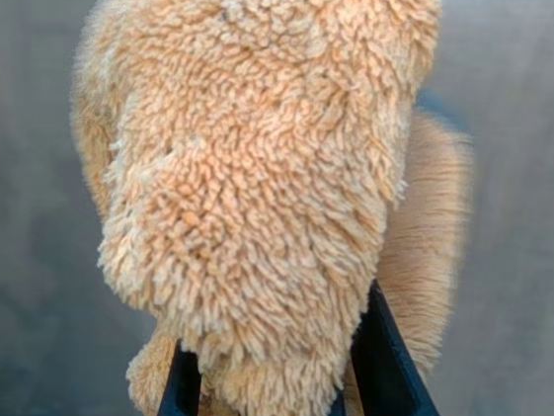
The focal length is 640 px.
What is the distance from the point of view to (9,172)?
0.428 metres

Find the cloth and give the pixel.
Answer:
[262,148]

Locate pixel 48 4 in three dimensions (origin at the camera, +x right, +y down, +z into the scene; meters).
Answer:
(-0.143, -0.126, 0.391)

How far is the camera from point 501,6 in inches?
16.23

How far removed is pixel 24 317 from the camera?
1.549ft

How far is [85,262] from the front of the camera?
457mm

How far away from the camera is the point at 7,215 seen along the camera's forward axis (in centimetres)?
44.0

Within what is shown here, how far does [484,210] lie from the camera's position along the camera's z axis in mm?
464

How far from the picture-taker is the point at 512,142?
0.447 meters

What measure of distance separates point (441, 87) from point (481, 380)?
24.5cm

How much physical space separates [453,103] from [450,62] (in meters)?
0.027

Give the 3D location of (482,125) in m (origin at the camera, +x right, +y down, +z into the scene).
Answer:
(0.135, -0.054, 0.441)

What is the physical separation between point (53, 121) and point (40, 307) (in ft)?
0.483

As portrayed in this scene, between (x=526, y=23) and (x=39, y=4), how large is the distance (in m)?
0.304

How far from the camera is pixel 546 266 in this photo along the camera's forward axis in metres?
0.485
